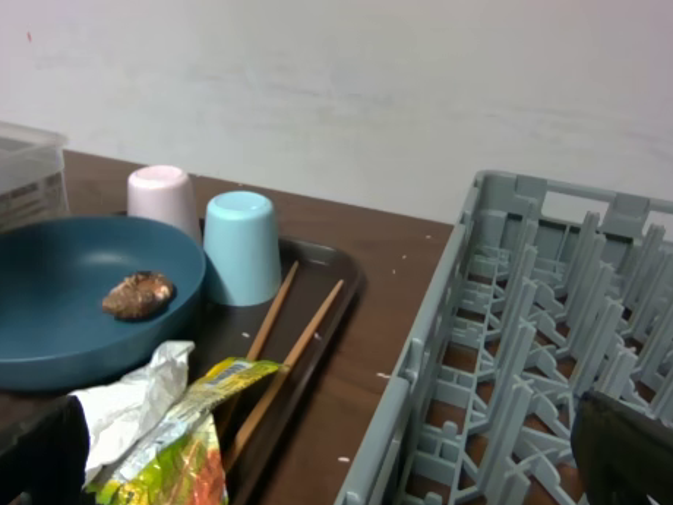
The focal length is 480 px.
Moving the white tissue away from the photo's centre by pulling: which side is the puller on, left or right?
=> left
If this photo were rotated 360 degrees, which side would the white tissue be on, right or left?
=> left
Which way should I slide the crop box to centre the large dark blue plate at (3, 313), right or left?
=> left
